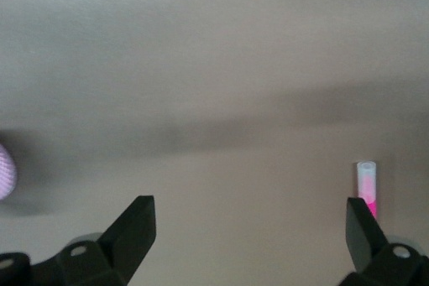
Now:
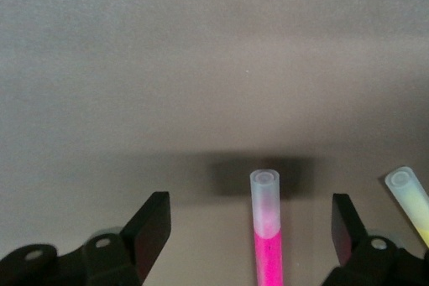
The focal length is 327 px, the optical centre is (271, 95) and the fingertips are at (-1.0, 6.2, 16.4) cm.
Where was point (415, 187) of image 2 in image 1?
out of view
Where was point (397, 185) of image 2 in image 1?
out of view
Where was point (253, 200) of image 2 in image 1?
[360, 179]
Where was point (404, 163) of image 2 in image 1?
out of view
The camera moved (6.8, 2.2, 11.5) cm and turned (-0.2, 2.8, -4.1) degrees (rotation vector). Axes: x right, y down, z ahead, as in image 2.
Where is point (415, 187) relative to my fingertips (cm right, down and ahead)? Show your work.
Same point in image 1: out of view, so can't triangulate
Estimated depth ≈ 17.4 cm
Right of the camera = (x - centre x) · depth / focal length = (415 - 271) · 17.4 / 327 = 7.7 cm
Down from the camera = (y - centre y) · depth / focal length = (187 - 95) · 17.4 / 327 = 4.9 cm
From the fingertips = (right, down, depth) - fingertips = (7.7, 4.9, 17.4) - (-1.0, 6.2, 16.4) = (8.7, -1.3, 1.0) cm
Between the fingers? no
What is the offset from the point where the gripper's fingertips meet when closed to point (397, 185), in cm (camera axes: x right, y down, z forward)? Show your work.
Same point in image 1: out of view, so can't triangulate
Estimated depth ≈ 17.5 cm
Right of the camera = (x - centre x) · depth / focal length = (397 - 271) · 17.5 / 327 = 6.7 cm
Down from the camera = (y - centre y) · depth / focal length = (185 - 95) · 17.5 / 327 = 4.8 cm
From the fingertips = (right, down, depth) - fingertips = (6.7, 4.8, 17.5) - (-1.0, 6.2, 16.4) = (7.7, -1.4, 1.1) cm
Between the fingers? no
